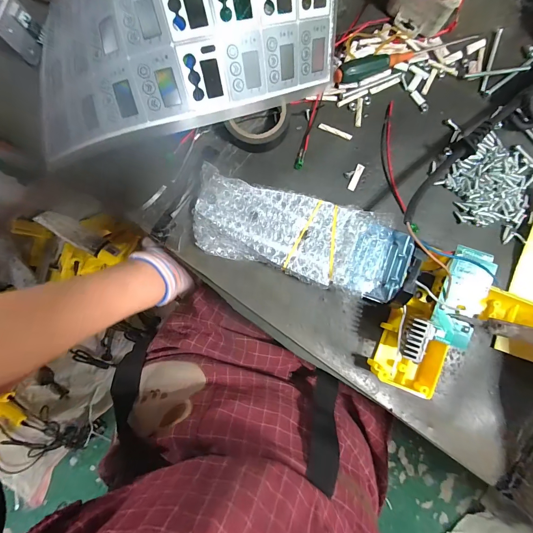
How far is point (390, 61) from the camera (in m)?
0.265
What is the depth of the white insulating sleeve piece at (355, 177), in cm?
26.7
